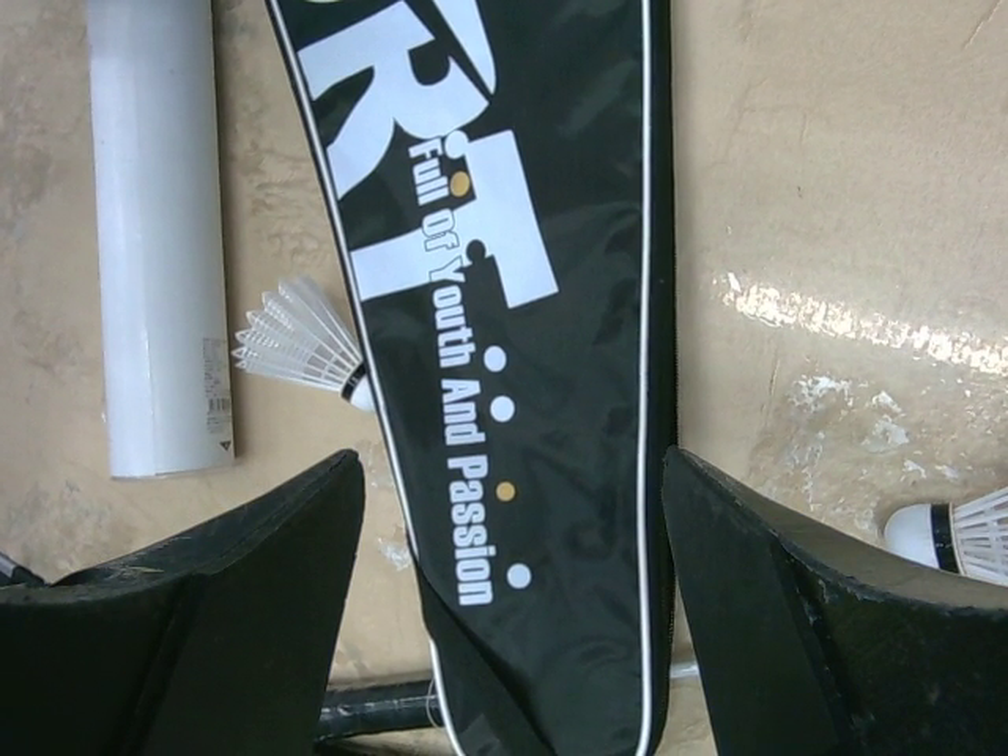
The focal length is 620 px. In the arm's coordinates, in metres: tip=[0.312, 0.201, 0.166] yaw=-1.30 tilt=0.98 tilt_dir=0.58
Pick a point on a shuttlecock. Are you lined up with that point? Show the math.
Shuttlecock: at (295, 339)
Going straight down, the gripper lands at: (631, 439)
Gap right in the picture ≈ -0.166 m
Gap up in the picture ≈ 0.048 m
Picture right, in the arm's axes = (cos(yaw), sin(yaw)) = (cos(-1.30), sin(-1.30)) = (0.267, -0.964)
Picture up, in the arm's axes = (-sin(yaw), cos(yaw)) = (0.964, 0.267)
Move = gap right × picture right + gap up × picture up = -0.166 × (0.267, -0.964) + 0.048 × (0.964, 0.267) = (0.002, 0.173) m
Goal = tip + move = (0.312, 0.201) + (0.002, 0.173) = (0.314, 0.374) m
Length of the move = √(0.002² + 0.173²) = 0.173 m
Lined up (within 0.02 m)? 0.173 ≥ 0.02, so no
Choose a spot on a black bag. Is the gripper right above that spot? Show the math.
Black bag: at (492, 137)
Going straight down, the gripper lands at: (631, 439)
Gap right in the picture ≈ -0.066 m
Gap up in the picture ≈ 0.142 m
Picture right, in the arm's axes = (cos(yaw), sin(yaw)) = (cos(-1.30), sin(-1.30)) = (0.267, -0.964)
Picture up, in the arm's axes = (-sin(yaw), cos(yaw)) = (0.964, 0.267)
Move = gap right × picture right + gap up × picture up = -0.066 × (0.267, -0.964) + 0.142 × (0.964, 0.267) = (0.119, 0.102) m
Goal = tip + move = (0.312, 0.201) + (0.119, 0.102) = (0.431, 0.303) m
Length of the move = √(0.119² + 0.102²) = 0.157 m
Lined up (within 0.02 m)? 0.157 ≥ 0.02, so no
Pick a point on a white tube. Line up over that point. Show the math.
White tube: at (151, 46)
Going straight down, the gripper lands at: (631, 439)
Gap right in the picture ≈ -0.255 m
Gap up in the picture ≈ 0.211 m
Picture right, in the arm's axes = (cos(yaw), sin(yaw)) = (cos(-1.30), sin(-1.30)) = (0.267, -0.964)
Picture up, in the arm's axes = (-sin(yaw), cos(yaw)) = (0.964, 0.267)
Move = gap right × picture right + gap up × picture up = -0.255 × (0.267, -0.964) + 0.211 × (0.964, 0.267) = (0.135, 0.302) m
Goal = tip + move = (0.312, 0.201) + (0.135, 0.302) = (0.447, 0.503) m
Length of the move = √(0.135² + 0.302²) = 0.331 m
Already lined up (within 0.02 m)? 0.331 ≥ 0.02, so no
